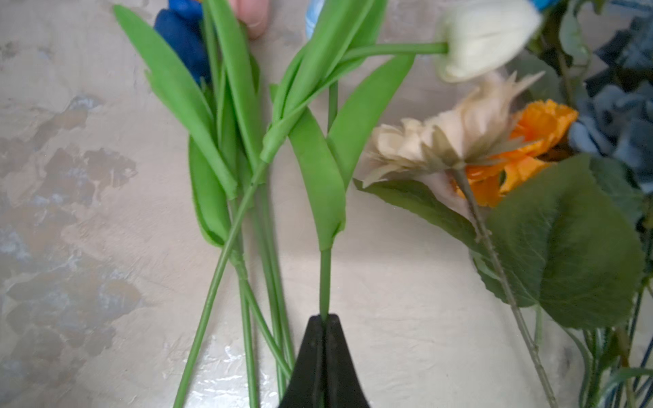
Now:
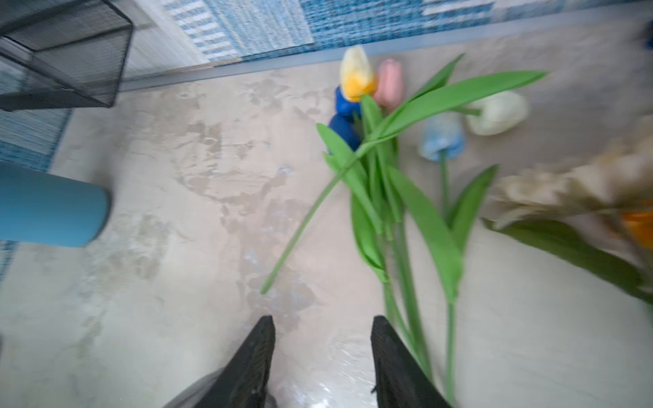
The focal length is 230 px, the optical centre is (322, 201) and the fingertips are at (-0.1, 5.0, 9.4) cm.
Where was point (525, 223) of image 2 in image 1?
[389, 182]
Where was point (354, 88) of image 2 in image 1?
out of view
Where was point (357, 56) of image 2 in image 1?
out of view
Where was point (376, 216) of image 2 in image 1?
[228, 174]
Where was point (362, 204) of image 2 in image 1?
[205, 155]
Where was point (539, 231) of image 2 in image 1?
[402, 190]
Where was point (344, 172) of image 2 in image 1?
[177, 106]
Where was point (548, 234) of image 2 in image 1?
[409, 193]
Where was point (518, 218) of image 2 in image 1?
[382, 178]
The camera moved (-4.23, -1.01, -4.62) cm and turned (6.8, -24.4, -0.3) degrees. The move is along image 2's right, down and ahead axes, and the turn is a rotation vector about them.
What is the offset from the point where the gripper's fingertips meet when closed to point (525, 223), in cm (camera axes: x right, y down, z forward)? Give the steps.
Match in image 1: (389, 182)
Lens distortion: small, but non-square pixels can throw off triangulation
Estimated depth ≈ 16.9 cm
Right of the camera = (x - centre x) · depth / focal length = (525 - 322) · 16.9 / 230 = 14.9 cm
Down from the camera = (y - centre y) · depth / focal length = (223 - 201) · 16.9 / 230 = 1.6 cm
From the fingertips = (right, down, depth) - fingertips = (14.9, 1.6, 16.9) - (-0.1, 5.0, 9.4) = (15.0, -3.4, 7.5) cm
If I closed now, would that point be between the fingertips? no
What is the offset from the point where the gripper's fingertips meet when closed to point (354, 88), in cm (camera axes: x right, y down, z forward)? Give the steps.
Match in image 1: out of view, so can't triangulate
Estimated depth ≈ 20.9 cm
Right of the camera ≈ 2.9 cm
Down from the camera ≈ -9.6 cm
From the fingertips = (right, down, depth) - fingertips = (2.9, -9.6, 20.9) - (-0.1, 5.0, 9.4) = (3.0, -14.6, 11.5) cm
If I closed now, would that point be between the fingertips? no
